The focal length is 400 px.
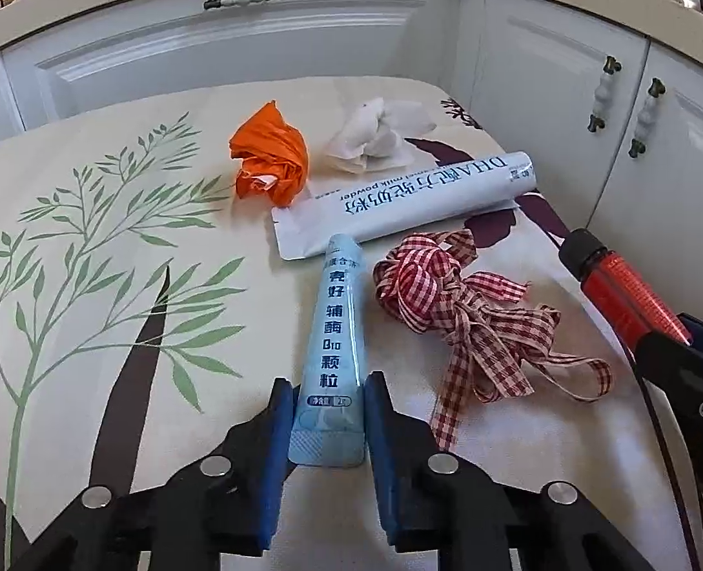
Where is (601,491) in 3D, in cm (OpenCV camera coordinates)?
(8.7, 6.9, 10.1)

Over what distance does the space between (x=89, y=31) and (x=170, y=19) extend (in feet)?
0.420

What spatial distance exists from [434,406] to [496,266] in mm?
78

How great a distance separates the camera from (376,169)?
228mm

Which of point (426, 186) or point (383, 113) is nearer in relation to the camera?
point (426, 186)

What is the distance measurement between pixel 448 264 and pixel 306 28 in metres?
0.603

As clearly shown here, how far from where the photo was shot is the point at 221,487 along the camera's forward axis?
0.230 feet

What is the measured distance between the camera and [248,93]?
0.336 meters

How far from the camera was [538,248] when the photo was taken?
0.606ft

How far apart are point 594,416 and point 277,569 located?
12.0 cm

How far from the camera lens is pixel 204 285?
162 mm

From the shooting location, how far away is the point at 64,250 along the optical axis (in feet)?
0.579

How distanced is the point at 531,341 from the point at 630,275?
5.8 cm

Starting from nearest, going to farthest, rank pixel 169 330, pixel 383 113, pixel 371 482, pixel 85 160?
pixel 371 482, pixel 169 330, pixel 383 113, pixel 85 160

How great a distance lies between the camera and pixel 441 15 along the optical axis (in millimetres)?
617

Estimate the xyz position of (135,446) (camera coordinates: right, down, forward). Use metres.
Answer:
(-0.071, 0.054, 0.110)

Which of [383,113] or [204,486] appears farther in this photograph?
[383,113]

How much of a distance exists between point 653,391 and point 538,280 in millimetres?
75

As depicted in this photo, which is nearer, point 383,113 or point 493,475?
point 493,475

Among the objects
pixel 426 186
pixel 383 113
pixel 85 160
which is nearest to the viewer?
pixel 426 186

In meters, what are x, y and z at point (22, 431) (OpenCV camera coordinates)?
(-0.126, 0.057, 0.105)

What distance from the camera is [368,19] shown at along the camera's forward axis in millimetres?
580

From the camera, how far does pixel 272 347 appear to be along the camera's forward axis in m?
0.142
